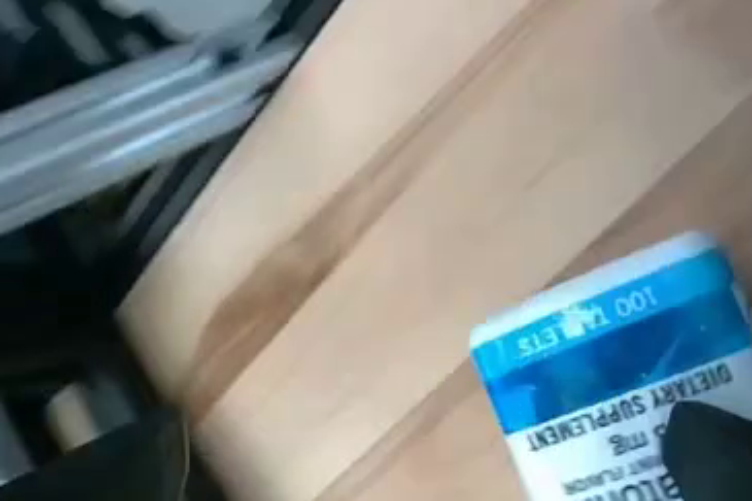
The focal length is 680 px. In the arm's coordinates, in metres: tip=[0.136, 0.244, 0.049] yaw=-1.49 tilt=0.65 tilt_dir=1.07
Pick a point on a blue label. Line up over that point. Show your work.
Blue label: pixel (619, 361)
Spot straight below the gripper: (497, 428)
Error right in the picture ≈ 0.022 m
Error up in the picture ≈ 0.013 m
Picture right, in the arm's axes = (cos(yaw), sin(yaw)) = (cos(-1.49), sin(-1.49)) = (0.081, -0.997)
Picture up, in the arm's axes = (-sin(yaw), cos(yaw)) = (0.997, 0.081)
Move = error right × picture right + error up × picture up = 0.022 × (0.081, -0.997) + 0.013 × (0.997, 0.081) = (0.015, -0.021) m
Goal = tip + move = (0.136, 0.244) + (0.015, -0.021) = (0.151, 0.223) m
Distance to move = √(0.015² + (-0.021)²) = 0.026 m
Lined up before moving (within 0.02 m)? 0.026 ≥ 0.02, so no
